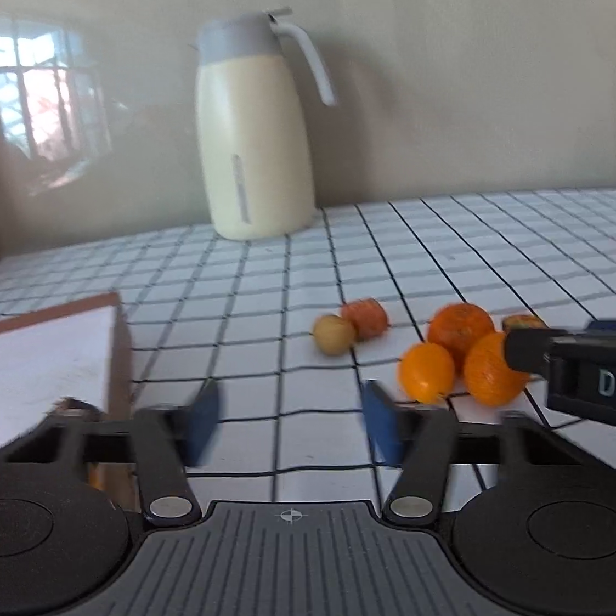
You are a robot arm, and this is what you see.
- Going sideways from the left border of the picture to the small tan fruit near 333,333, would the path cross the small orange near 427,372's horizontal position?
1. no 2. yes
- 1
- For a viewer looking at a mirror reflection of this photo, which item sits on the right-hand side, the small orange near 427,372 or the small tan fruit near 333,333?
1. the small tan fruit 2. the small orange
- 1
